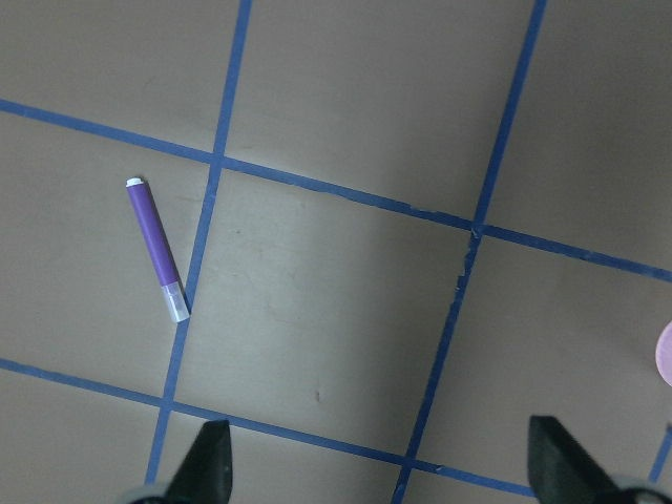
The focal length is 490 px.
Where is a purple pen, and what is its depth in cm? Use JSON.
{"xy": [139, 191], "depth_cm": 42.7}
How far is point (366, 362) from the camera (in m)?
0.465
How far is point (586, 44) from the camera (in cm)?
41.6
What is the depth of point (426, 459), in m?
0.482
